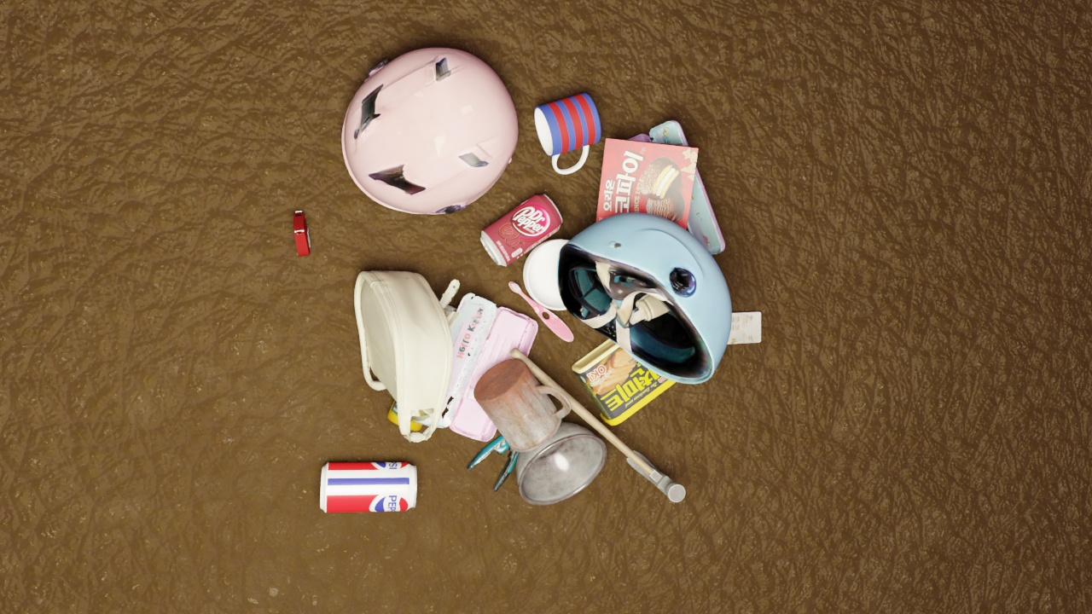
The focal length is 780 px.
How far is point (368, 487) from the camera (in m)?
1.10
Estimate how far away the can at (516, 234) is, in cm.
115.6
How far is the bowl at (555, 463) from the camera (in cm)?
117.5
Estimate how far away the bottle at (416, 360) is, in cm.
114.5
